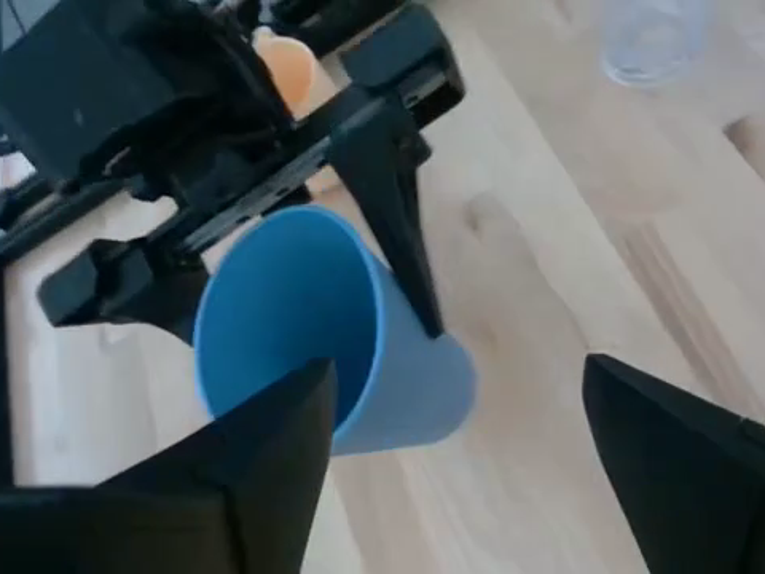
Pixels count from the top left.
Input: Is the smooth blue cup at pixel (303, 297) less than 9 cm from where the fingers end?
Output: no
